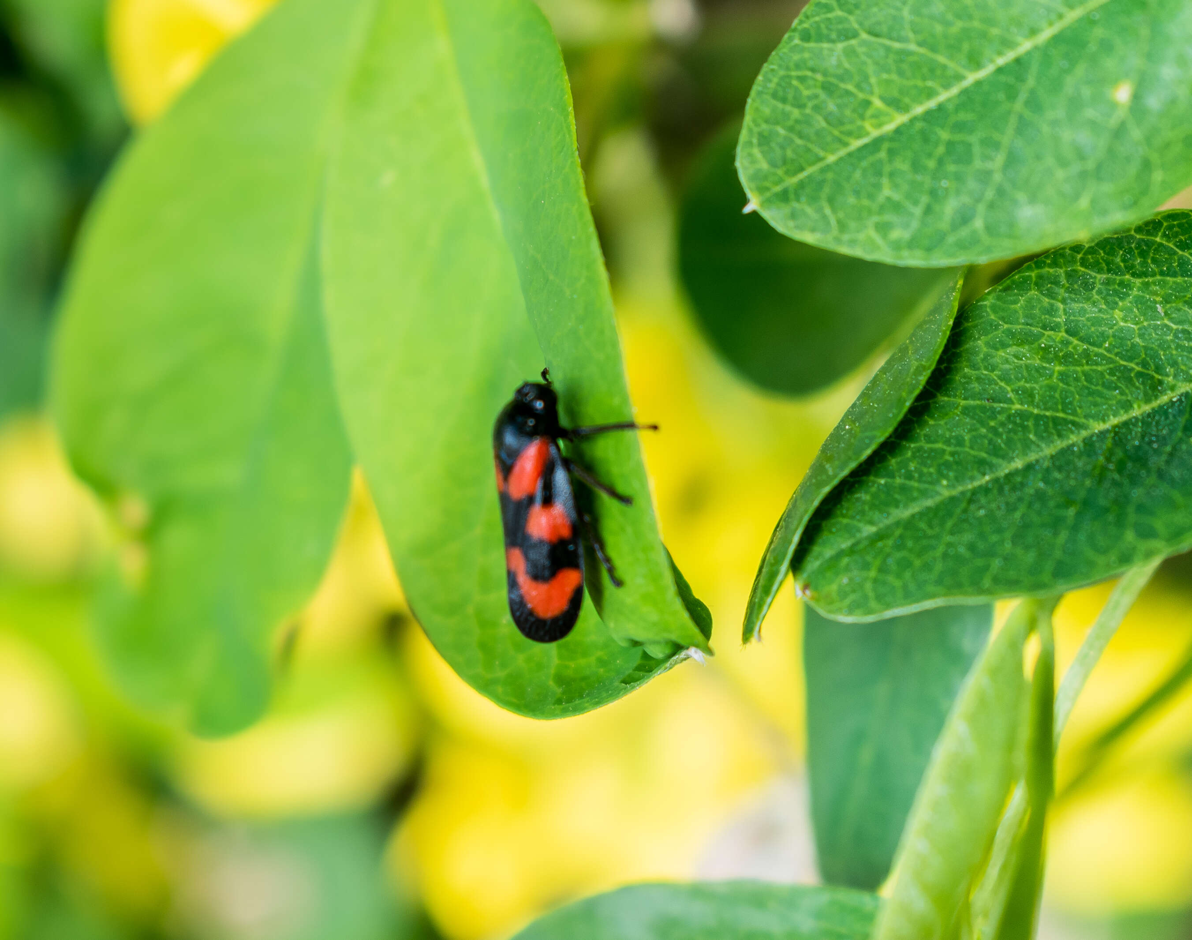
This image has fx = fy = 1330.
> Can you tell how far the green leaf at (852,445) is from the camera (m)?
0.048
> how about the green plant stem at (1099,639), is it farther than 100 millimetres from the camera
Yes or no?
no
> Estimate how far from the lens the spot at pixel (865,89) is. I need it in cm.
4.7
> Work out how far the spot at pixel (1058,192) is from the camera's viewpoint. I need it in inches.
1.8
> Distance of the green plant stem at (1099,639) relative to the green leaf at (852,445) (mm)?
13
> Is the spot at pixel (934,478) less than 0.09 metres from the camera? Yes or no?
yes
